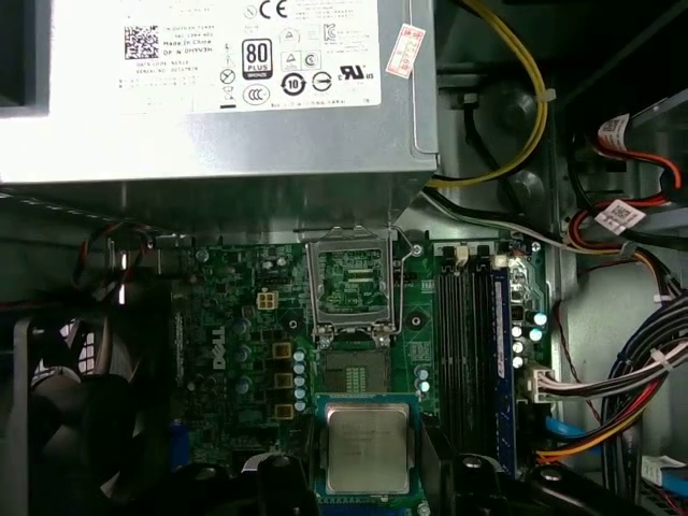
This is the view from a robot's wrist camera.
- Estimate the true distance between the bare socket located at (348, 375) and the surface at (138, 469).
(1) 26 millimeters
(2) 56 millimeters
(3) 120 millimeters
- 3
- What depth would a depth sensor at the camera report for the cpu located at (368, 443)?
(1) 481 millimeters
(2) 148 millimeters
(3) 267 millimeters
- 2
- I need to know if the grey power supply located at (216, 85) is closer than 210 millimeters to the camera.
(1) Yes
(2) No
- 1
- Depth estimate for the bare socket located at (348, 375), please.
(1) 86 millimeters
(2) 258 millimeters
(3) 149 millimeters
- 2
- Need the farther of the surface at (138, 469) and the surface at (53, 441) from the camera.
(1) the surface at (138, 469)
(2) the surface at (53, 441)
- 1
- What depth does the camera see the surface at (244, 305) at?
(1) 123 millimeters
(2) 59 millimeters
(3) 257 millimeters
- 3
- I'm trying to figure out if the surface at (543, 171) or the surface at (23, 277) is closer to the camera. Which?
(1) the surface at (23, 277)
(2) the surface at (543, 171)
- 1
